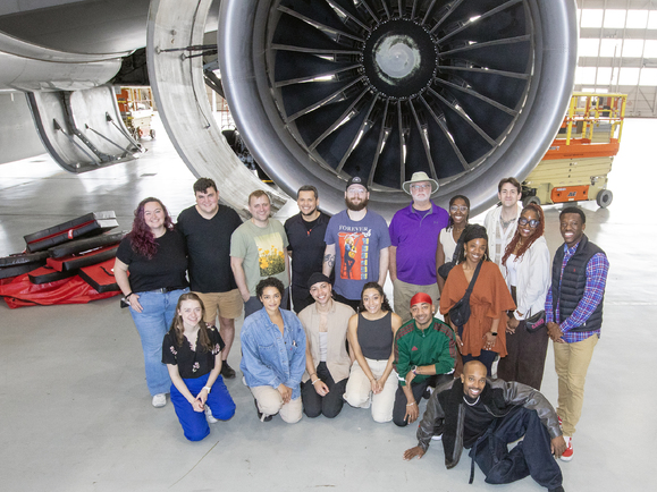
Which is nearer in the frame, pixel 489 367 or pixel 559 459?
pixel 559 459

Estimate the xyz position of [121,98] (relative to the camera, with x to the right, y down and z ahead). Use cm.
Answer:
(-844, -607, 2134)

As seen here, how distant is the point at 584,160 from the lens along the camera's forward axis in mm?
7643

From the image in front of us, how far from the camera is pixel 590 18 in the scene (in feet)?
121

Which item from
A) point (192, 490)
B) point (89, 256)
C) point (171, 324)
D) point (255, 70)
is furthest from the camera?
point (89, 256)

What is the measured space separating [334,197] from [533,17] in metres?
1.75

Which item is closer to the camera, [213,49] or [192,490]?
[192,490]

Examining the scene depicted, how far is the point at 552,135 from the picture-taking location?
3.14 meters

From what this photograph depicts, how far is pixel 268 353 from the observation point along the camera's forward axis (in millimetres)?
2896

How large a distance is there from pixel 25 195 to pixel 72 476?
8083 millimetres

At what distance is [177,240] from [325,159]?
1.42 m

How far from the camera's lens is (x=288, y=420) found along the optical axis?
287cm

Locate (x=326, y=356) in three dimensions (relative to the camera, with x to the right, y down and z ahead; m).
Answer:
(-0.01, 0.68, 3.11)

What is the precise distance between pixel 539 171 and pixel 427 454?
5858 mm

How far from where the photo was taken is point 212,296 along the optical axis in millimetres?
3262

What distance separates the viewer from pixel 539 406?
93.2 inches

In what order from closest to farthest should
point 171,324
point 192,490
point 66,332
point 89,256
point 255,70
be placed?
point 192,490 < point 171,324 < point 255,70 < point 66,332 < point 89,256

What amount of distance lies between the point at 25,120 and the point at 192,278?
8832mm

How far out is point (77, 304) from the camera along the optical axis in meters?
4.60

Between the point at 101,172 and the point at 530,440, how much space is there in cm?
1178

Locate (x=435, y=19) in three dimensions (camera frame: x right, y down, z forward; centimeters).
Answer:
(79, -167, 373)

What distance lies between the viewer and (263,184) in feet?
14.2

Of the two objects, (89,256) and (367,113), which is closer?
(367,113)
